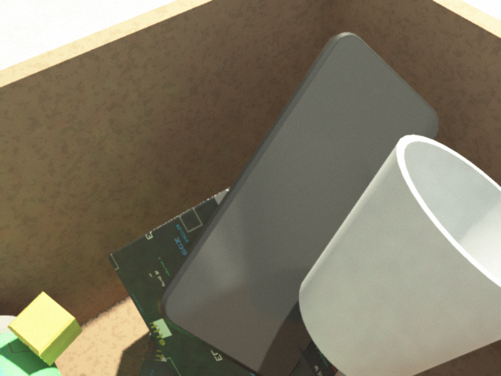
**Depth reading at the phone at pixel (291, 207)? No need to be exact.**
24 centimeters.

**Depth reading at the cube at pixel (45, 328)? No need to be exact.**
28 centimeters.

**Depth reading at the cup at pixel (410, 267)? No need to be exact.**
17 centimeters.

**Depth reading at the surface at (88, 206)? No need to be exact.**
33 centimeters.

**Depth reading at the surface at (158, 284)? No need to be exact.**
29 centimeters.

